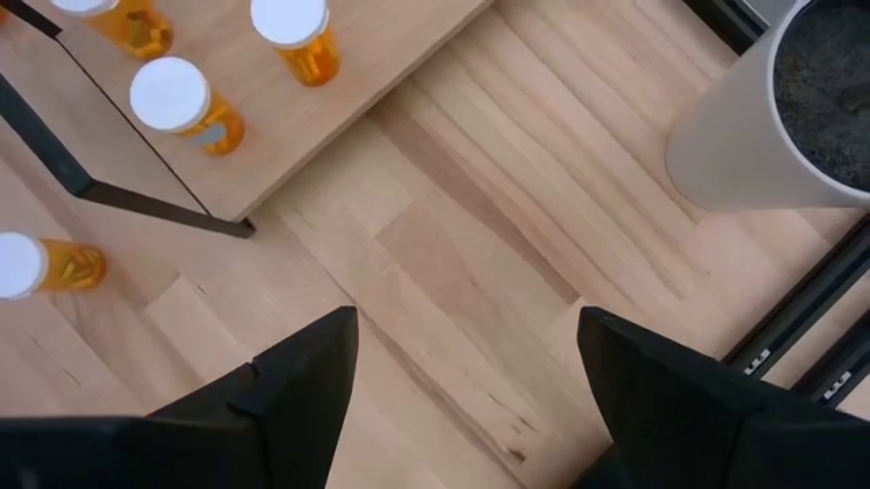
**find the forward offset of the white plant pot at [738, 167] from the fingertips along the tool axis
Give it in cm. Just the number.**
19.0

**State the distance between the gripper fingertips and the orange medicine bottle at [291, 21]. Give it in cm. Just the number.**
24.0

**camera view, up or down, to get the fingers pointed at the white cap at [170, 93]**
up

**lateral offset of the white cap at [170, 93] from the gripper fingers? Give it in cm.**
left by 16.7

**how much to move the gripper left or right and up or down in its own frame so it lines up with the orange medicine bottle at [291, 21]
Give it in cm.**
left by 9.6 / up by 9.0

